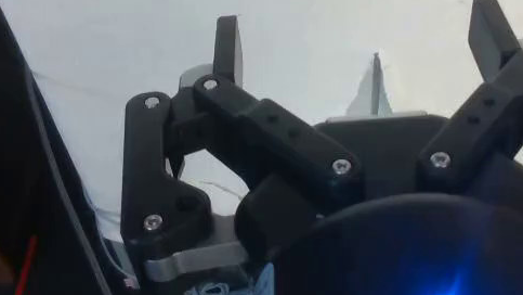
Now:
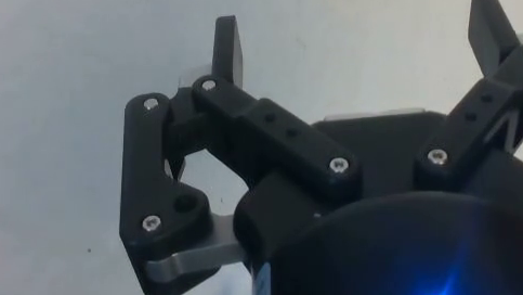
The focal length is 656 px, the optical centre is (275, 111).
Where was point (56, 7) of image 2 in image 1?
out of view
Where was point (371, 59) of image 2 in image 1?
[356, 5]
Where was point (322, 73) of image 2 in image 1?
[322, 15]
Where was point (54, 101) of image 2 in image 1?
[141, 37]
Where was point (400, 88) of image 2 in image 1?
[376, 24]
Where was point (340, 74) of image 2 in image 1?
[335, 16]
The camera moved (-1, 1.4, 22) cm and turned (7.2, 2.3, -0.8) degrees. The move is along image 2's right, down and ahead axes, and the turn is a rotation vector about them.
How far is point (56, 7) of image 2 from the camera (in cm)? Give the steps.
In image 1: out of view, so can't triangulate
Estimated depth: about 42.4 cm
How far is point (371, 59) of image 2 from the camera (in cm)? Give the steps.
In image 1: (356, 5)
Lens distortion: small
Corrected for the turn = (356, 5) rotated by (-7.2, -2.3, 0.8) degrees = (329, 90)
Parallax in x = 329 - 371 = -42 px
Pixels from centre = 329 - 275 = 54 px
Depth = (focal length * move right - pixels from centre * move ahead) / parallax = (656 * (-1) - 54 * 22) / (-42) = (-656 - 1188) / (-42) = -1844 / (-42) = 43.9 cm
